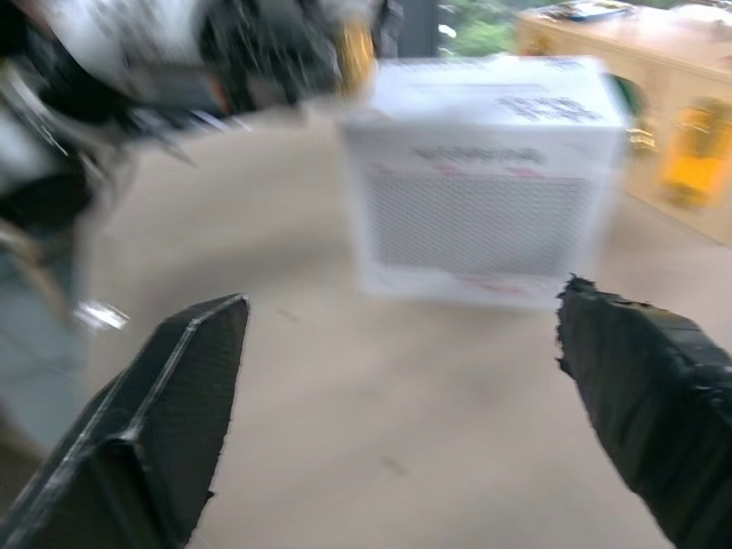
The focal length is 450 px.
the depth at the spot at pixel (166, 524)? ~6.4 centimeters
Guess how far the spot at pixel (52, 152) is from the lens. ~29.6 centimeters
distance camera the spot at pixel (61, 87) ~27.4 centimeters
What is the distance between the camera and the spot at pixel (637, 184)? ~40.8 centimeters
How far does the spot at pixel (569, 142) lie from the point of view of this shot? ~25.2 centimeters
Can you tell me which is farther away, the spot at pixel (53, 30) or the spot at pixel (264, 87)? the spot at pixel (53, 30)
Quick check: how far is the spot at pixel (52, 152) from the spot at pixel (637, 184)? ~47.3 centimeters
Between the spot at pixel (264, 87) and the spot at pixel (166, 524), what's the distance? ~17.4 centimeters
